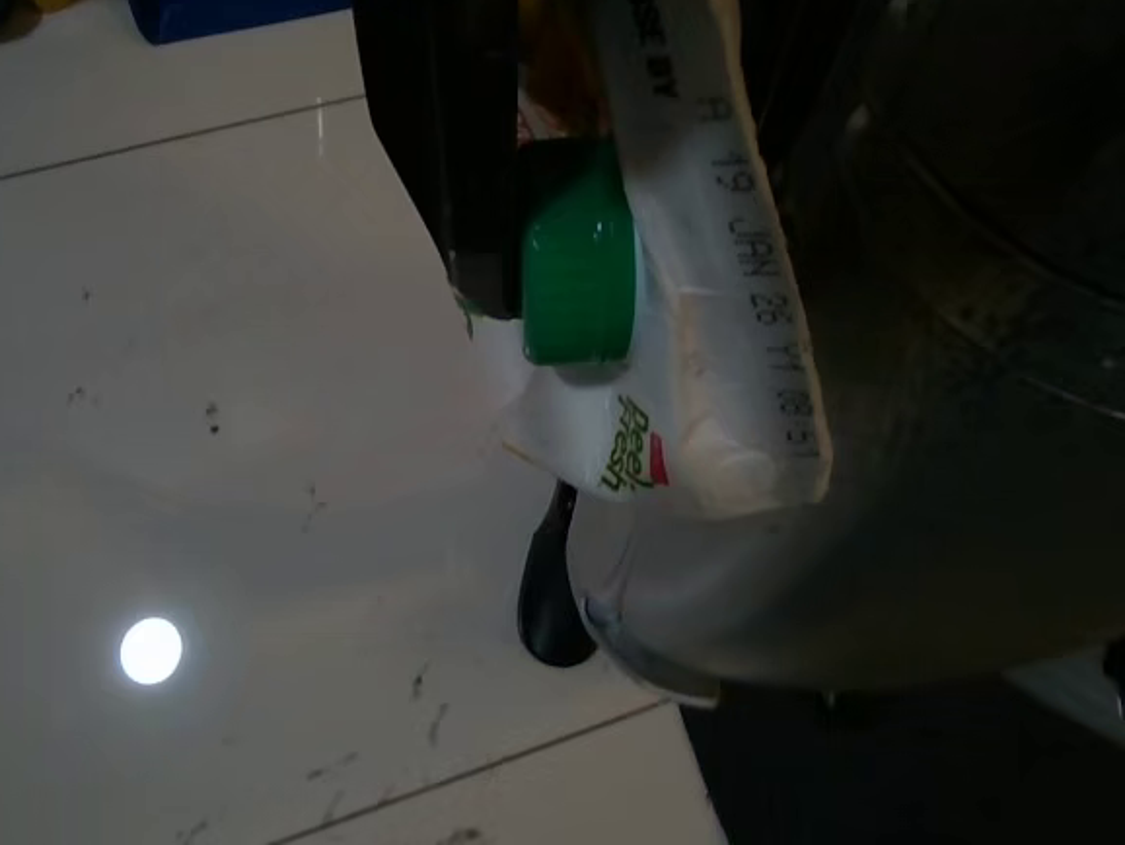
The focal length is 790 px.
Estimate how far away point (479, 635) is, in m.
0.583
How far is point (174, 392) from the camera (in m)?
0.610
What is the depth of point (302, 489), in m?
0.599
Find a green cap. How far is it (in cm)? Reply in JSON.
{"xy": [577, 271], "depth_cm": 8.4}
